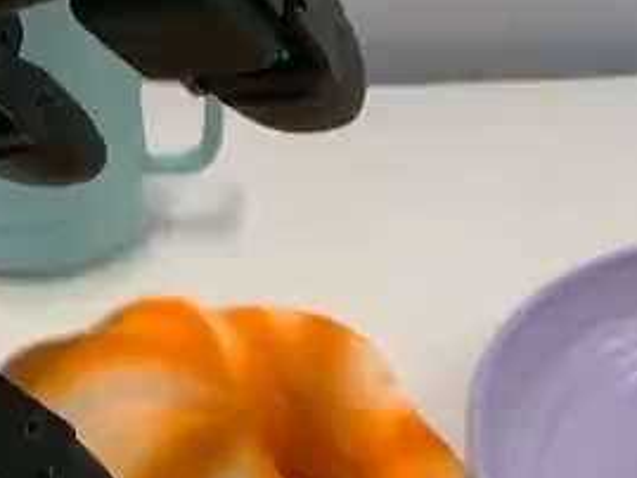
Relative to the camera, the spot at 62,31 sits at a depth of 10.6 inches.
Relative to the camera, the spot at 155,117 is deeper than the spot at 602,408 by 8.0 inches.
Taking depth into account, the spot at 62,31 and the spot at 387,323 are 5.2 inches apart.
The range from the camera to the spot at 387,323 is 11.4 inches.
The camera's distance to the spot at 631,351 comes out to 10.2 inches.
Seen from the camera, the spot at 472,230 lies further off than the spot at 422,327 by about 2.1 inches.
